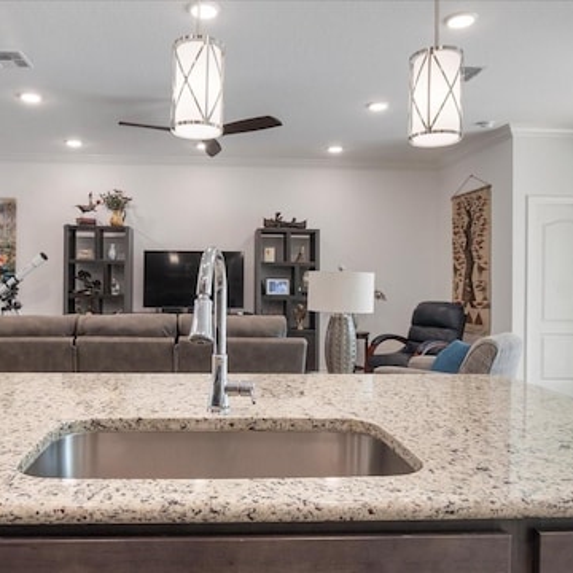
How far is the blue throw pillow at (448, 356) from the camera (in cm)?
333.2
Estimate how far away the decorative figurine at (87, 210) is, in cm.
616.8
